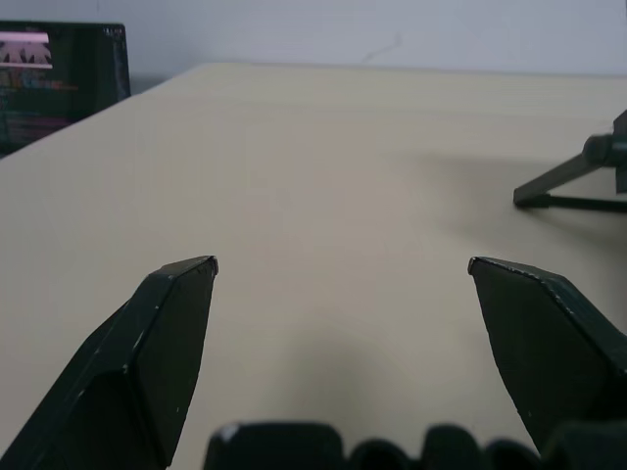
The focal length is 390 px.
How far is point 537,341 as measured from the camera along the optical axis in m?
0.074

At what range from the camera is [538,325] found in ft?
0.242

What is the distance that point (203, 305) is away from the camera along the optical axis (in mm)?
92

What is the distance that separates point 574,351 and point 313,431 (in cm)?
4.6

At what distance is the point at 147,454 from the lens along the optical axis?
6.6 cm

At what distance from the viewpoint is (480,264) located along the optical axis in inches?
3.88

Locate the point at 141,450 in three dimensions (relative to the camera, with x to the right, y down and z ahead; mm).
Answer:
(-30, 37, 65)

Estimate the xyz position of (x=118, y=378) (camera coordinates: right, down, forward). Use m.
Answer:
(-0.029, 0.021, 0.058)

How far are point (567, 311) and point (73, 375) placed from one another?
82mm

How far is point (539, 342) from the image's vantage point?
0.073 meters

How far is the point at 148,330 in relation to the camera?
0.063 metres

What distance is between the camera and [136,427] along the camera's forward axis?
6.3 cm

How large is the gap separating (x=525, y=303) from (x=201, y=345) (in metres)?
0.071

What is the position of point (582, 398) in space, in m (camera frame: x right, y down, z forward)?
(0.045, 0.027, 0.063)

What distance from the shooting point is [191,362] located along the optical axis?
0.082 m

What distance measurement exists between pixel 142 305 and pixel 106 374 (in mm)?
14

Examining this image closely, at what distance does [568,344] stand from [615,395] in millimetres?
10
